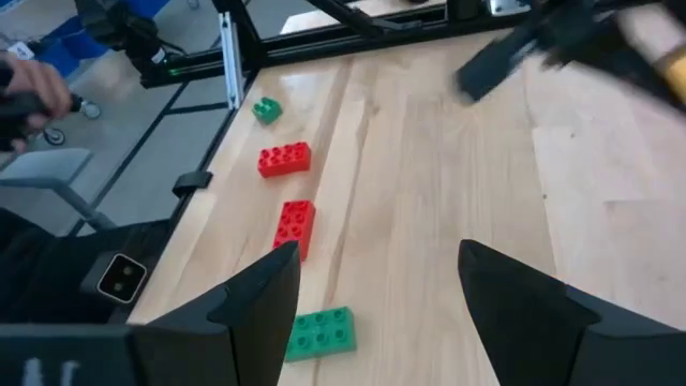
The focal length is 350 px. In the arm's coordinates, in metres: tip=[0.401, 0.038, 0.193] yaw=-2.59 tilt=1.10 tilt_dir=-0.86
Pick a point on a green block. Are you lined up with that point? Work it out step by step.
Green block: pixel (323, 333)
Spot straight below the gripper: below the image
Error right in the image ≈ -0.081 m
Error up in the image ≈ 0.042 m
Image right, in the arm's axes = (cos(yaw), sin(yaw)) = (cos(-2.59), sin(-2.59)) = (-0.852, -0.524)
Image up, in the arm's axes = (-sin(yaw), cos(yaw)) = (0.524, -0.852)
Move = error right · image right + error up · image up = -0.081 · (-0.852, -0.524) + 0.042 · (0.524, -0.852) = (0.091, 0.007) m
Goal = tip + move = (0.401, 0.038) + (0.091, 0.007) = (0.492, 0.045) m
Distance to move = √(0.091² + 0.007²) = 0.091 m
Lined up (within 0.02 m)? 0.091 ≥ 0.02, so no
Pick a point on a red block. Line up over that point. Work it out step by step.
Red block: pixel (286, 159)
Spot straight below the gripper: below the image
Error right in the image ≈ -0.134 m
Error up in the image ≈ 0.254 m
Image right, in the arm's axes = (cos(yaw), sin(yaw)) = (cos(-2.59), sin(-2.59)) = (-0.852, -0.524)
Image up, in the arm's axes = (-sin(yaw), cos(yaw)) = (0.524, -0.852)
Move = error right · image right + error up · image up = -0.134 · (-0.852, -0.524) + 0.254 · (0.524, -0.852) = (0.247, -0.146) m
Goal = tip + move = (0.401, 0.038) + (0.247, -0.146) = (0.648, -0.108) m
Distance to move = √(0.247² + (-0.146)²) = 0.287 m
Already lined up (within 0.02 m)? 0.287 ≥ 0.02, so no
